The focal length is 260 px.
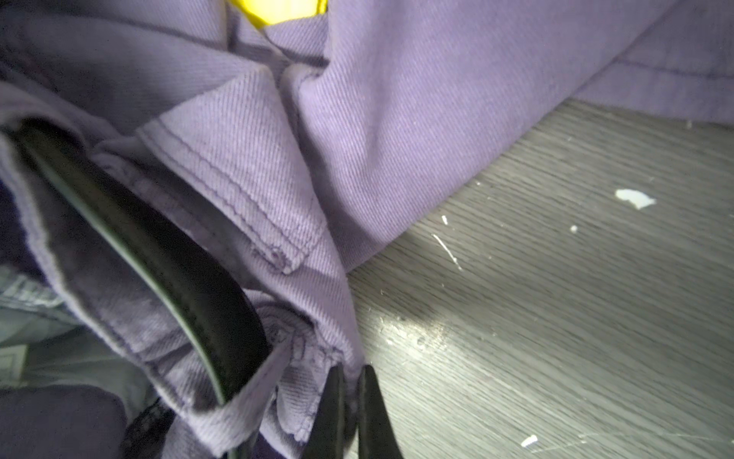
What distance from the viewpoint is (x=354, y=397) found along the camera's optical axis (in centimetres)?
8.0

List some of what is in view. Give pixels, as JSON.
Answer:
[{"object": "belt", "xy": [178, 278]}]

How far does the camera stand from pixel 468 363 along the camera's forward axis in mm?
126

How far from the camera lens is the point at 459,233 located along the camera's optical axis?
11.7 centimetres

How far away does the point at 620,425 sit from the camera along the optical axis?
4.37 inches

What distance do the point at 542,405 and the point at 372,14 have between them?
0.540 feet

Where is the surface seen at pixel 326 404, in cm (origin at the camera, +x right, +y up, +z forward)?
(-0.8, -4.6, 7.3)

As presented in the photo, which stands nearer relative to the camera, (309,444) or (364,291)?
(309,444)

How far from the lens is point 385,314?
0.135 m

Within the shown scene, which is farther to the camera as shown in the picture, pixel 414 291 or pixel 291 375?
pixel 414 291

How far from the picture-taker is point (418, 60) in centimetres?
8.5

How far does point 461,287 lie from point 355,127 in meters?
0.083

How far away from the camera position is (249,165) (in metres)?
0.084

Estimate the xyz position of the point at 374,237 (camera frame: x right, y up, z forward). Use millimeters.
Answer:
(9, -3, 112)

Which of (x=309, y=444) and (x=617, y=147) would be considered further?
(x=617, y=147)

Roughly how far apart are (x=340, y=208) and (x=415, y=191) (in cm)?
3.1

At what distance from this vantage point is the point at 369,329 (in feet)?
0.454

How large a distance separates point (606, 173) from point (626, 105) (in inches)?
0.87
